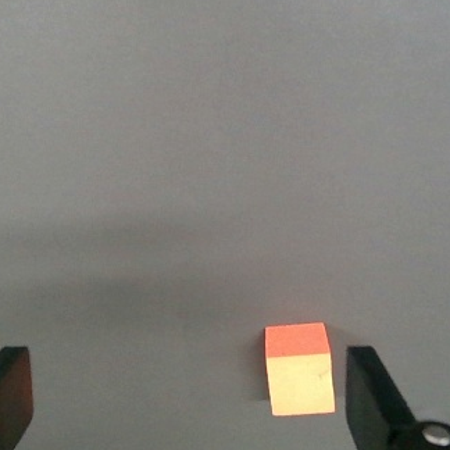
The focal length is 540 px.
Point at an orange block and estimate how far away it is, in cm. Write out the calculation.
Location: (297, 347)
Endpoints: (295, 325), (302, 414)
Size in the image = √((302 − 295)² + (414 − 325)²) = 89 px
Actual size ≈ 8.3 cm
Depth = focal length × actual size / size in the image = 540 × 8.3 / 89 = 50.4 cm
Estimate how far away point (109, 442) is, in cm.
60.8
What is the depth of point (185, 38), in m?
0.507
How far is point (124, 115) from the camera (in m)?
0.528
